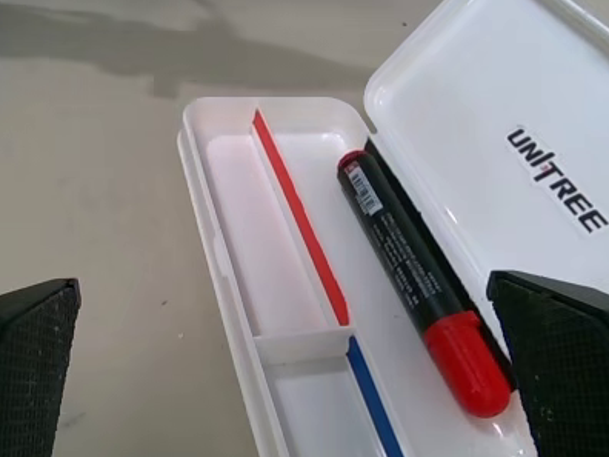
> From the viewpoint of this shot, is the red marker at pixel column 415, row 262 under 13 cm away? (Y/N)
N
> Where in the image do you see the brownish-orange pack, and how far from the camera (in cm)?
not in this picture
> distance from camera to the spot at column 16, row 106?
around 28.2 cm
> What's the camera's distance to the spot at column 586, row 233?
around 21.4 cm
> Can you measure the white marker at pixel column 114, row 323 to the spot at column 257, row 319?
no white marker in this image
